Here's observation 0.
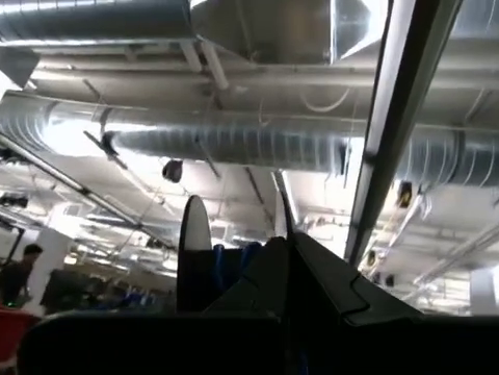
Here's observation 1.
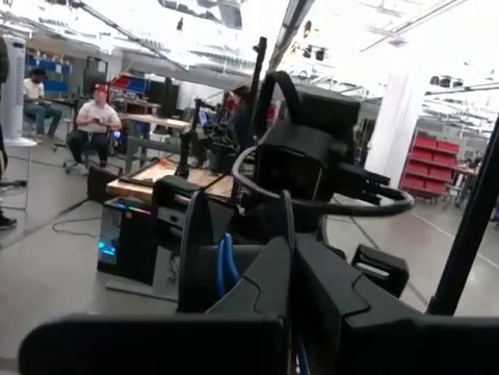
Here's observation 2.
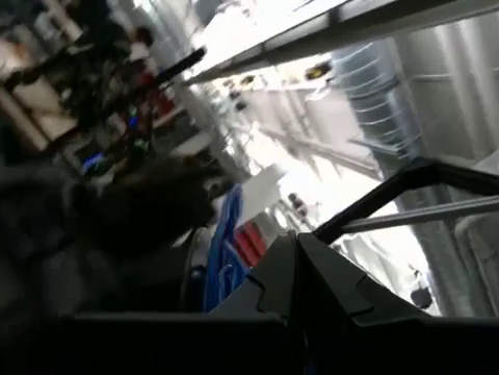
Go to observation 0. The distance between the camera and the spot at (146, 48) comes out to 8.3ft.
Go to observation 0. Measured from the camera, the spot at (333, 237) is 15.7ft away.
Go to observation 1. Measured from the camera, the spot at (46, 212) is 10.8ft away.
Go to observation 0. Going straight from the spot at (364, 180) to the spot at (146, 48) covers 6.1ft.
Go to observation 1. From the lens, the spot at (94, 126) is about 14.4ft away.
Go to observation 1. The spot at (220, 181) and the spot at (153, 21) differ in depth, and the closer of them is the spot at (220, 181).
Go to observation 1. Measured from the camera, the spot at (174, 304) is 7.5ft away.
